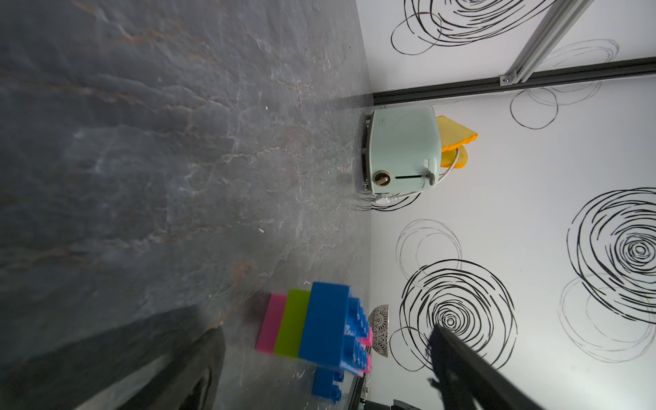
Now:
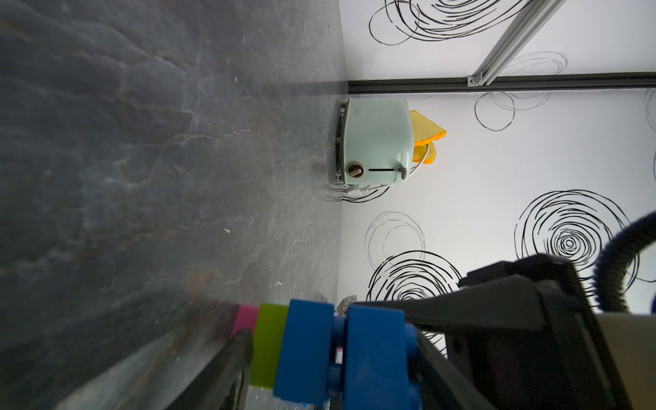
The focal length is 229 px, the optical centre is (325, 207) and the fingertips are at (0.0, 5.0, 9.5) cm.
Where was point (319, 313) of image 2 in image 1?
[338, 294]
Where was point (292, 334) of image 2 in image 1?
[312, 311]
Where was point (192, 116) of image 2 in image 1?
[234, 140]
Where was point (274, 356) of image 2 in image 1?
[299, 332]
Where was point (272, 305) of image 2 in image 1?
[297, 291]
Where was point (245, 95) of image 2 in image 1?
[274, 120]
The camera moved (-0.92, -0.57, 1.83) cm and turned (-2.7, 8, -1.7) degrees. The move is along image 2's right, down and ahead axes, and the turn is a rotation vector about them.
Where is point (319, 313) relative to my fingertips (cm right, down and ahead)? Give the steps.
In image 1: (338, 294)
Lens distortion: small
Without the rotation = (338, 294) rotated by (2.7, -8, 1.7) degrees = (304, 282)
Shift in y = 282 - 313 = -31 px
Pixels from centre = 282 - 207 = 75 px
Depth = (focal length * move down - pixels from centre * move ahead) / shift = (229 * (-0.57) - 75 * 1.83) / (-31) = (-130.53 - 137.25) / (-31) = -267.78 / (-31) = 8.6 cm
Right of the camera: about -0.2 cm
Down from the camera: about 3.7 cm
Offset = (right, down, depth) - fingertips = (-0.2, 3.7, 8.6) - (0.0, 5.0, 9.5) = (-0.2, -1.3, -0.9) cm
Between the fingers? maybe
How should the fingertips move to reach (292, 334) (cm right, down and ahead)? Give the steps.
In image 1: (312, 311)
Lens distortion: small
Without the rotation = (312, 311) rotated by (2.7, -8, 1.7) degrees = (277, 299)
Shift in y = 299 - 334 = -35 px
Pixels from centre = 299 - 207 = 92 px
Depth = (focal length * move down - pixels from centre * move ahead) / shift = (229 * (-0.57) - 92 * 1.83) / (-35) = (-130.53 - 168.36) / (-35) = -298.89 / (-35) = 8.5 cm
Right of the camera: about -1.2 cm
Down from the camera: about 4.4 cm
Offset = (right, down, depth) - fingertips = (-1.2, 4.4, 8.5) - (0.0, 5.0, 9.5) = (-1.2, -0.6, -1.0) cm
Between the fingers? maybe
